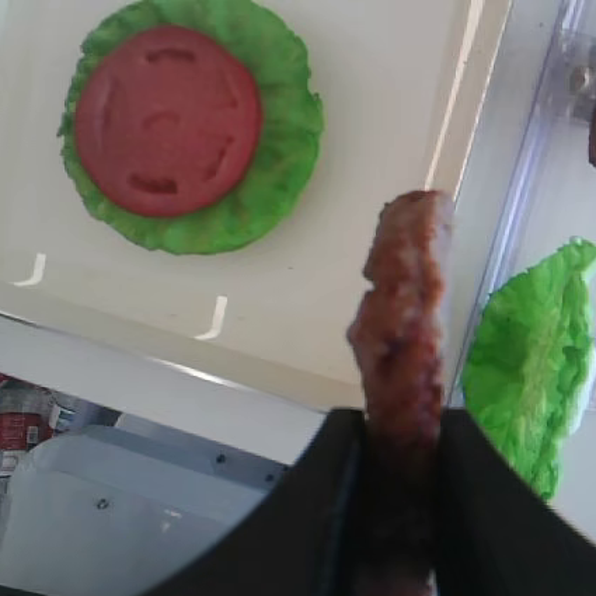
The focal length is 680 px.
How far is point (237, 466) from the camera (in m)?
0.431
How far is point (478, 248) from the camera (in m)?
0.317
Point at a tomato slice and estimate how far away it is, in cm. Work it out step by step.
Location: (168, 108)
Edges: (102, 190), (233, 59)
Size in the image = √((233 − 102)² + (190 − 59)²) = 185 px
True size ≈ 8.2 cm
Depth = focal length × true size ÷ size in the image = 680 × 8.2 ÷ 185 = 30.1 cm
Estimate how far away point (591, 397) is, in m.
0.314
